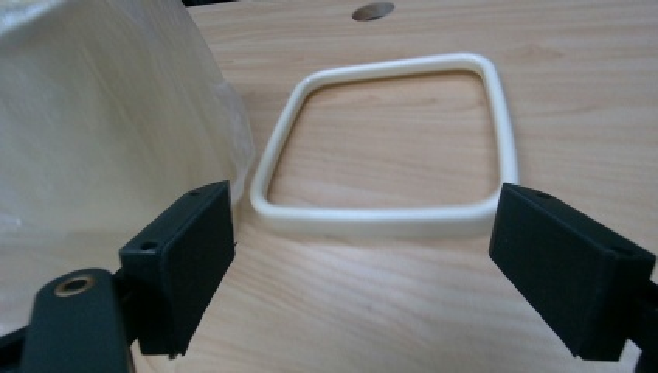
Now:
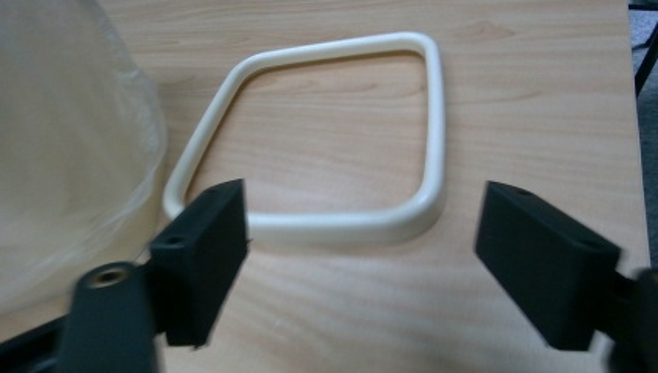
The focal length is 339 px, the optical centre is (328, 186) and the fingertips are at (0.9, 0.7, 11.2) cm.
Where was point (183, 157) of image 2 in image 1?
[263, 163]
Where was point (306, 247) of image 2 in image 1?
[390, 239]
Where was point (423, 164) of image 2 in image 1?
[495, 168]
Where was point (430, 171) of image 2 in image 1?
[505, 175]
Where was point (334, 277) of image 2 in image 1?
[422, 266]
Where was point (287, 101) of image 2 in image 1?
[351, 114]
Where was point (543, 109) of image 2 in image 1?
[601, 121]
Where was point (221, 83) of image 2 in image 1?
[288, 97]
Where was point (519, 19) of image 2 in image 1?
[565, 43]
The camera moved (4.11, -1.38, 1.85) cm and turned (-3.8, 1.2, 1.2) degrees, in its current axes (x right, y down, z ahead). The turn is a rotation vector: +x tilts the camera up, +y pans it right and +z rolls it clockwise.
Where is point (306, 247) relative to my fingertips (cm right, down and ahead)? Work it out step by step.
In image 1: (390, 239)
Lens distortion: small
Corrected for the turn = (390, 239) rotated by (3.8, -1.2, -1.2) degrees = (383, 215)
Disparity in x = 383 − 306 = 77 px
Pixels from centre = 383 − 328 = 55 px
Depth = (focal length × move right − pixels from centre × move ahead) ÷ disparity = (339 × 4.11 − 55 × 1.85) ÷ 77 = (1393.29 − 101.75) ÷ 77 = 1291.54 ÷ 77 = 16.8 cm
Right of the camera = (x − centre x) × depth ÷ focal length = (306 − 328) × 16.8 ÷ 339 = -1.1 cm
Down from the camera = (y − centre y) × depth ÷ focal length = (247 − 186) × 16.8 ÷ 339 = 3.0 cm
From the fingertips = (right, down, depth) − fingertips = (-1.1, 3.0, 16.8) − (0.9, 0.7, 11.2) = (-2.0, 2.3, 5.6) cm
Between the fingers? no
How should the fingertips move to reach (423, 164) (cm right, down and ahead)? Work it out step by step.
In image 1: (495, 168)
Lens distortion: small
Corrected for the turn = (495, 168) rotated by (3.8, -1.2, -1.2) degrees = (487, 142)
Disparity in x = 487 − 423 = 64 px
Pixels from centre = 487 − 328 = 159 px
Depth = (focal length × move right − pixels from centre × move ahead) ÷ disparity = (339 × 4.11 − 159 × 1.85) ÷ 64 = (1393.29 − 294.15) ÷ 64 = 1099.14 ÷ 64 = 17.2 cm
Right of the camera = (x − centre x) × depth ÷ focal length = (423 − 328) × 17.2 ÷ 339 = 4.8 cm
Down from the camera = (y − centre y) × depth ÷ focal length = (164 − 186) × 17.2 ÷ 339 = -1.1 cm
From the fingertips = (right, down, depth) − fingertips = (4.8, -1.1, 17.2) − (0.9, 0.7, 11.2) = (3.9, -1.8, 6.0) cm
Between the fingers? no
